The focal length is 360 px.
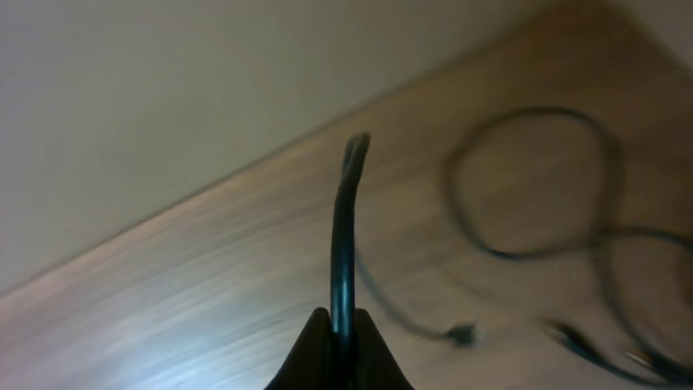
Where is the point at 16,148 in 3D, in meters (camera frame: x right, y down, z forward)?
(-0.354, -0.050, 0.374)

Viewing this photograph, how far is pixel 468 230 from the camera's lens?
0.42 metres

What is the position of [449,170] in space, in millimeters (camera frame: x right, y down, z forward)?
(129, -31, 448)

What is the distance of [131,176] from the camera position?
47.5cm

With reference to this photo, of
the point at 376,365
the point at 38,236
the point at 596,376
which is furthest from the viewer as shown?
the point at 38,236

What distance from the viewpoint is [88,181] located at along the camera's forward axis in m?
0.45

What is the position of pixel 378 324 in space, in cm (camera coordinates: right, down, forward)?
(3.7, 14.9, 40.7)

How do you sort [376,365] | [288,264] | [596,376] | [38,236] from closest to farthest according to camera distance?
[376,365]
[596,376]
[288,264]
[38,236]

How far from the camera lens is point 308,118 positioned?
50.9 centimetres

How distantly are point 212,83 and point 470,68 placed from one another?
0.34 meters

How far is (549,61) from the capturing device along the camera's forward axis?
46.0 cm

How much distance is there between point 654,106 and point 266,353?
53.8 centimetres

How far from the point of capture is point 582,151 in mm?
410

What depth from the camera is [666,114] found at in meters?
0.40

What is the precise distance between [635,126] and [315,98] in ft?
1.25

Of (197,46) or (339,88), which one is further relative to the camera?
(339,88)

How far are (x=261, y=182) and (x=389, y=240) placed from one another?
0.21m

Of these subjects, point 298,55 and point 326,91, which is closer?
point 298,55

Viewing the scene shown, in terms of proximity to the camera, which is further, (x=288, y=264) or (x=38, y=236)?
(x=38, y=236)

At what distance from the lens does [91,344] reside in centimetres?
50.7

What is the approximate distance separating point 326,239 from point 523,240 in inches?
9.17

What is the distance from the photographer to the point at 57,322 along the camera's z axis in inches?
21.16

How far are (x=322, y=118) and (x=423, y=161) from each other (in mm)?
163
